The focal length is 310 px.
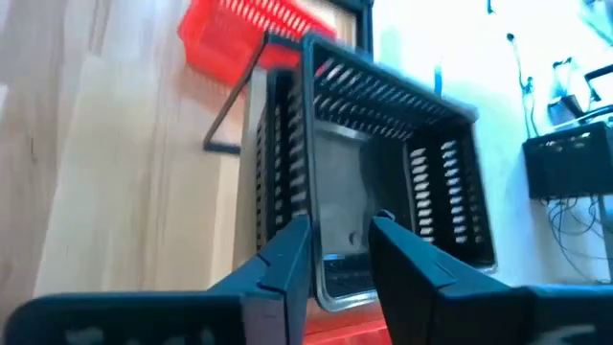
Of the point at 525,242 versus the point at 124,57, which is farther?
the point at 525,242

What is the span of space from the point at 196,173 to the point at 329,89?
180 millimetres

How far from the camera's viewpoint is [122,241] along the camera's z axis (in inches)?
10.85

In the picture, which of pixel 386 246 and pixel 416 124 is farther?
pixel 416 124

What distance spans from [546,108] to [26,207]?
11.279ft

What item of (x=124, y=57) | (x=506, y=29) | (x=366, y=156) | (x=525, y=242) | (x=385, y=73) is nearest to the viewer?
(x=385, y=73)

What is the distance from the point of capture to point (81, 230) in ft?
0.86

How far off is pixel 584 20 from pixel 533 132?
2.28 meters

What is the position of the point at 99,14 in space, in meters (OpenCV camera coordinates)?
(-0.207, -0.154, 0.297)

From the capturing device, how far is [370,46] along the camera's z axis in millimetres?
466

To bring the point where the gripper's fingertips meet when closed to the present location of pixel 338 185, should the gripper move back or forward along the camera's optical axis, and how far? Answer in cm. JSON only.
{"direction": "forward", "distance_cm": 11.3}

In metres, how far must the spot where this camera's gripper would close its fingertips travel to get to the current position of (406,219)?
0.15

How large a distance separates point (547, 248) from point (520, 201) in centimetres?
44.6

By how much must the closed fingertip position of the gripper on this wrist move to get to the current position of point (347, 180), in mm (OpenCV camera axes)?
(15, -13, 119)

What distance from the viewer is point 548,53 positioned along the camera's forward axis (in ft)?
9.72

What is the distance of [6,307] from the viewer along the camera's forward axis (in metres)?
0.23

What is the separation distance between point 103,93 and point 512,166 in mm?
2602

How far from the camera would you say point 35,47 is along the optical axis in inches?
10.52

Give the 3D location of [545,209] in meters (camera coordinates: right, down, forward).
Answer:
(1.825, 0.279, 2.405)

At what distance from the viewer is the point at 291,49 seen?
212mm

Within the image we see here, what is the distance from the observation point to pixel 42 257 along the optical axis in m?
0.25

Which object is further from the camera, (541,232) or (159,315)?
(541,232)

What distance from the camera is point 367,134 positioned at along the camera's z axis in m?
0.25

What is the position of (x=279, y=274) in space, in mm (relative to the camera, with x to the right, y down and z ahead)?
(-7, 21, 64)

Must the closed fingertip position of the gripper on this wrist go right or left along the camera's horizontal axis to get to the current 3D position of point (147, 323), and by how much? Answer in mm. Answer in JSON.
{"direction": "left", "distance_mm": 29}

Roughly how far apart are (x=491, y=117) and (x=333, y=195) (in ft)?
8.00

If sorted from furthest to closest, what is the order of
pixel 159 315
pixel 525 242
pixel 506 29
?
pixel 506 29 > pixel 525 242 > pixel 159 315
